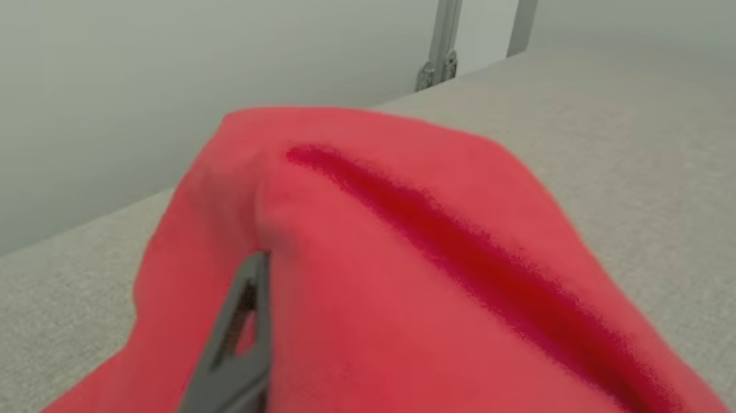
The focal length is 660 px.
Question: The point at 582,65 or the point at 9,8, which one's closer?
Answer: Out of the point at 9,8 and the point at 582,65, closest to the camera is the point at 9,8.

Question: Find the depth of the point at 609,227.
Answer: The picture puts the point at 609,227 at a depth of 42.8 centimetres.

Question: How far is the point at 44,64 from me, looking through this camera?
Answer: From the lens, the point at 44,64 is about 61.3 centimetres away.

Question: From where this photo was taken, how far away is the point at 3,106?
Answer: The point at 3,106 appears at a camera distance of 59.5 centimetres.

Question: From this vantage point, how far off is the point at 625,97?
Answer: The estimated depth of the point at 625,97 from the camera is 68.8 centimetres.

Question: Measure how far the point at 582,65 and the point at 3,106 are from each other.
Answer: A string stretched from the point at 582,65 to the point at 3,106 would measure 63.1 centimetres.

